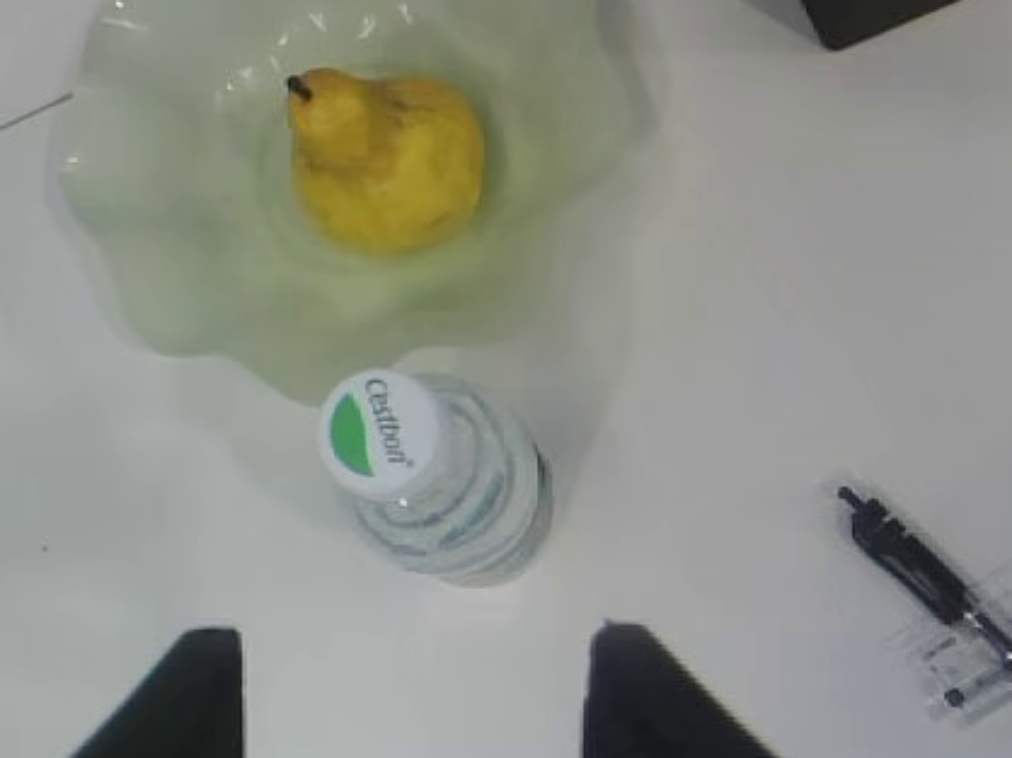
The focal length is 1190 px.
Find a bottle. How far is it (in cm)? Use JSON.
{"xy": [444, 475], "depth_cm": 29.2}
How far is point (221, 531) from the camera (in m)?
0.474
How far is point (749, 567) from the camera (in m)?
0.427
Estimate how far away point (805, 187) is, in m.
0.453
